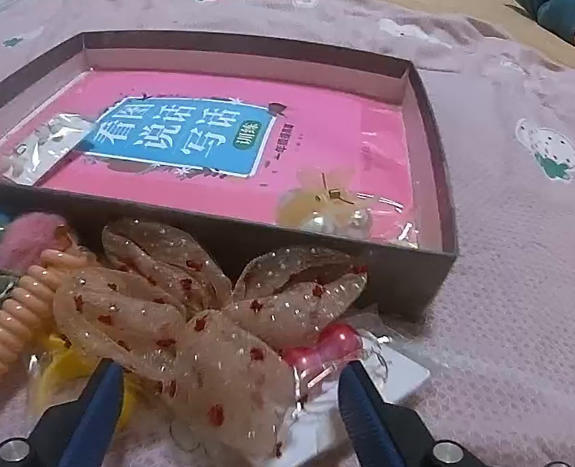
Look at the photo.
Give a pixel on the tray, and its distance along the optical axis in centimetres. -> (432, 197), 20.7 centimetres
